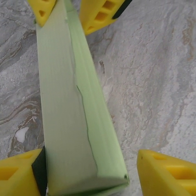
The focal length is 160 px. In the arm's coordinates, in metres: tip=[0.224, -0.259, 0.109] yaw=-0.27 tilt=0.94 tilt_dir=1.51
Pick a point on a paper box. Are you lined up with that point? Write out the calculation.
Paper box: pixel (64, 102)
Going straight down, the gripper lands at: (92, 158)
Gap right in the image ≈ -0.014 m
Gap up in the image ≈ 0.030 m
Image right, in the arm's axes = (cos(yaw), sin(yaw)) = (cos(-0.27), sin(-0.27)) = (0.964, -0.267)
Image up, in the arm's axes = (-sin(yaw), cos(yaw)) = (0.267, 0.964)
Move = gap right × image right + gap up × image up = -0.014 × (0.964, -0.267) + 0.030 × (0.267, 0.964) = (-0.005, 0.033) m
New position = tip + move = (0.224, -0.259) + (-0.005, 0.033) = (0.219, -0.226) m
Distance to move = √((-0.005)² + 0.033²) = 0.033 m
Lined up (within 0.02 m)? 0.033 ≥ 0.02, so no
